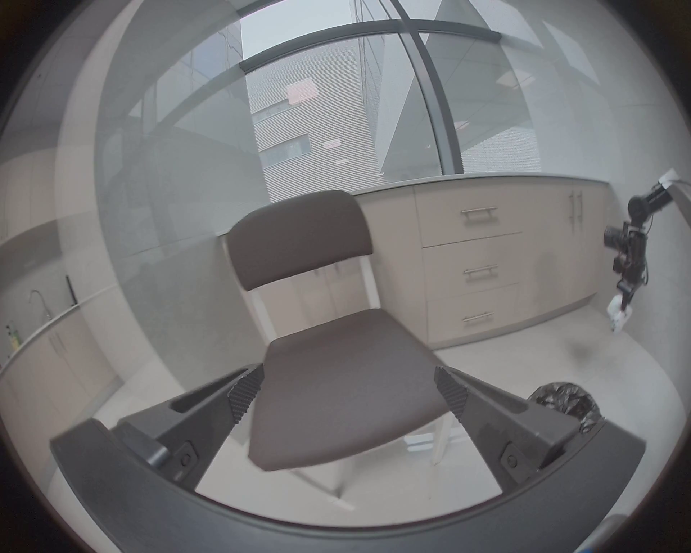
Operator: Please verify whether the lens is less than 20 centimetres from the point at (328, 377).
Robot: No
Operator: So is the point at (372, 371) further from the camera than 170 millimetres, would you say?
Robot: Yes
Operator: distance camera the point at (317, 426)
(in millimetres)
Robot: The distance from the camera to the point at (317, 426) is 233 millimetres.
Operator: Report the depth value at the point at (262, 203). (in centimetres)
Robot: From where the picture was taken, the point at (262, 203) is about 106.5 centimetres away.
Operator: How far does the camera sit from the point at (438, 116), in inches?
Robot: Along the camera's viewing axis, the point at (438, 116) is 31.3 inches out.
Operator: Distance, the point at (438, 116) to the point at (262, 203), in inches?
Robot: The straight-line distance between the point at (438, 116) and the point at (262, 203) is 47.1 inches.
